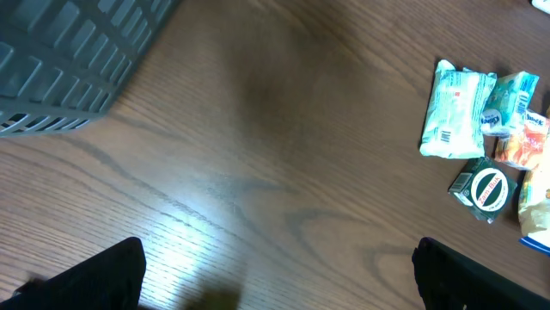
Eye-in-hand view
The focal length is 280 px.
Q1. Q: lateral offset of the green packet at 482,189 from the end effector's fingertips. I need it in cm. Leave out the unit. Use signs: + is right.
A1. +26.6

Q2. if the hand moves 62cm straight ahead, does it still fall short of the teal packet at 503,117
Write 1 for yes and 0 for no.
A2. 0

Q3. Give me the side offset to the chip bag at 462,87, measured from the fingertips. I need it in cm. Leave out the unit. Positive means right.
A3. +22.9

Q4. Advance the TCP 50cm along its approach direction: would it remain short of the green packet at 482,189? Write 1 for yes and 0 for no.
A4. 0

